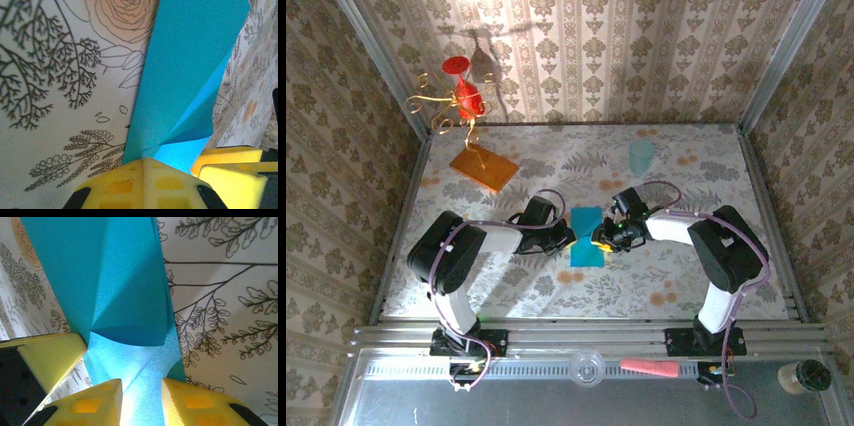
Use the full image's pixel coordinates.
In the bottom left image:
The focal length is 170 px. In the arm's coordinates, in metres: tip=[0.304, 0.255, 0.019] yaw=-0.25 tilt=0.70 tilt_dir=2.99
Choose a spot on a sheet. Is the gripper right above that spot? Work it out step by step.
Sheet: at (108, 269)
Spot straight below the gripper: (150, 378)
Gap right in the image ≈ -0.024 m
Gap up in the image ≈ 0.059 m
Image right, in the arm's axes = (cos(yaw), sin(yaw)) = (cos(-0.25), sin(-0.25)) = (0.969, -0.247)
Image up, in the arm's axes = (-sin(yaw), cos(yaw)) = (0.247, 0.969)
Move = gap right × image right + gap up × image up = -0.024 × (0.969, -0.247) + 0.059 × (0.247, 0.969) = (-0.009, 0.063) m
New position = tip + move = (0.304, 0.255) + (-0.009, 0.063) = (0.295, 0.318) m
Distance to move = √((-0.009)² + 0.063²) = 0.064 m
Lined up (within 0.02 m)? 0.064 ≥ 0.02, so no
